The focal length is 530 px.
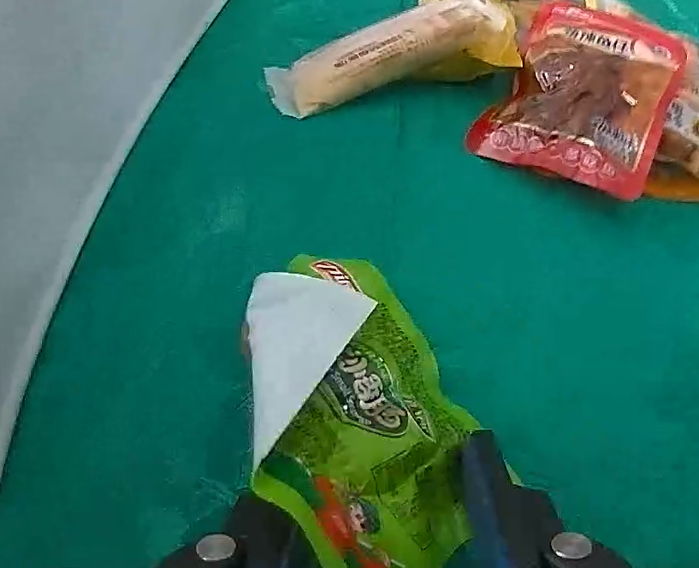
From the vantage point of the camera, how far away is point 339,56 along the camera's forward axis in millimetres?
210

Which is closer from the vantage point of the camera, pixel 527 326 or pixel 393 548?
pixel 393 548

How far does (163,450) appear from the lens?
0.407 feet

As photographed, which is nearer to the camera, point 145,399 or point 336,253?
point 145,399

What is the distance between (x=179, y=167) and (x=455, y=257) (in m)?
0.11

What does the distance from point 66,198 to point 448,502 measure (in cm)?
15.0

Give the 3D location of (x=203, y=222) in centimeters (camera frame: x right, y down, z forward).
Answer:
(-4.9, -2.1, 17.2)

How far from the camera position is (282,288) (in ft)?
0.39

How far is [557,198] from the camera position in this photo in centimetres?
18.0

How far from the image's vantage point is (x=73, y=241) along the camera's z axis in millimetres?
162

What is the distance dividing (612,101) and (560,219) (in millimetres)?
55

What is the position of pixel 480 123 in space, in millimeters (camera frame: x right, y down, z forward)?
(53, -66, 205)

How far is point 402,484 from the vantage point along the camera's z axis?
0.332 ft

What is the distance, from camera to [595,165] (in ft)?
0.55

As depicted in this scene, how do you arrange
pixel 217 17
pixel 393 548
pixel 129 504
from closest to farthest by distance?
1. pixel 393 548
2. pixel 129 504
3. pixel 217 17

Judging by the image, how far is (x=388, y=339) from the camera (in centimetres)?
11.8

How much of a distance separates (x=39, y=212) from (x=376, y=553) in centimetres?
13.7
